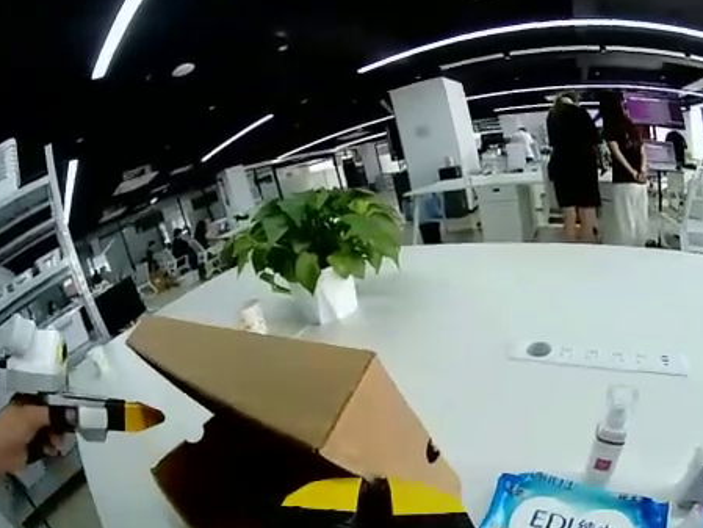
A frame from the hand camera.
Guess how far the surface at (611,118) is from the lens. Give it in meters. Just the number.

1.822

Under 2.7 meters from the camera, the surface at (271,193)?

No

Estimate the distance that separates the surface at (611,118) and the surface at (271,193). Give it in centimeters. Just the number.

550.9

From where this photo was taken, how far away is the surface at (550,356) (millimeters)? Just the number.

415

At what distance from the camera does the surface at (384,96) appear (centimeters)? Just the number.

554.4

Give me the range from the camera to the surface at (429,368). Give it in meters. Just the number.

0.479

